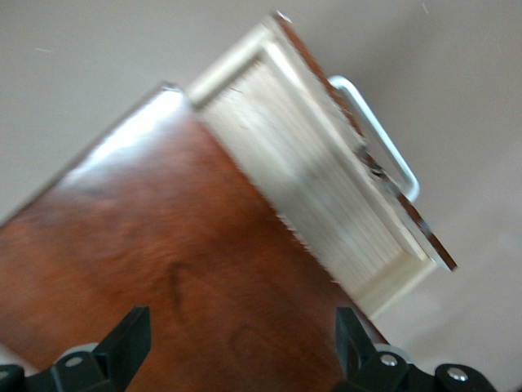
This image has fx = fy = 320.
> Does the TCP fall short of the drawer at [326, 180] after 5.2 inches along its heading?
yes
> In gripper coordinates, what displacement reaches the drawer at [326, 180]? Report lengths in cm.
8.5 centimeters to the right, then 6.7 centimeters up, then 21.7 centimeters forward
